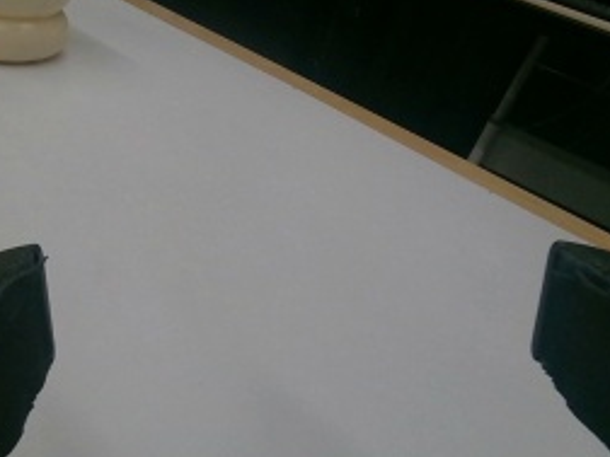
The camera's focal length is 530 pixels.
Query: What's the depth of pixel (260,276) in this frame in cm? Tell me briefly.
Result: Pixel (260,276) appears at a camera distance of 26 centimeters.
Query: What's the distance from my viewpoint to pixel (499,243) in cm? Tell me briefly.
Result: Looking through the camera, pixel (499,243) is about 37 centimeters away.
Query: depth of pixel (465,37)
Measure in cm. Tell me briefly.
Result: Relative to the camera, pixel (465,37) sits at a depth of 163 centimeters.
Query: Depth to pixel (526,402), please. Measure in cm. Tell me briefly.
Result: The camera is separated from pixel (526,402) by 25 centimeters.
Query: Which is more close to camera, pixel (502,453) or pixel (243,255)? Tell me briefly.
Result: Depth-wise, of pixel (502,453) and pixel (243,255), the nearer is pixel (502,453).
